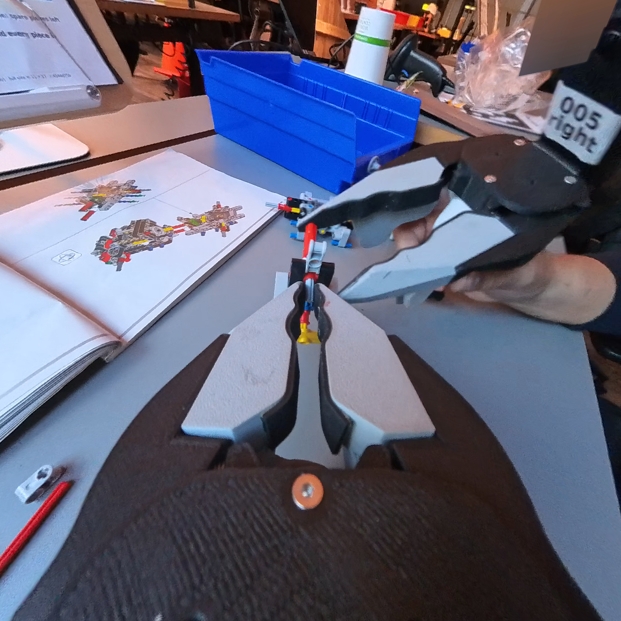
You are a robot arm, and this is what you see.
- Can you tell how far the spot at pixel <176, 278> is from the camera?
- about 0.224 m
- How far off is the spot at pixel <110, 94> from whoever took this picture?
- about 0.303 m
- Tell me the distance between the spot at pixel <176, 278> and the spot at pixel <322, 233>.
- about 0.158 m
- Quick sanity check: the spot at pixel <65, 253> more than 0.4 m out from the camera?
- no
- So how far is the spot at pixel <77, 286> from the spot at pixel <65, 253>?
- about 0.044 m
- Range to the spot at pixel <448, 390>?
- about 0.075 m
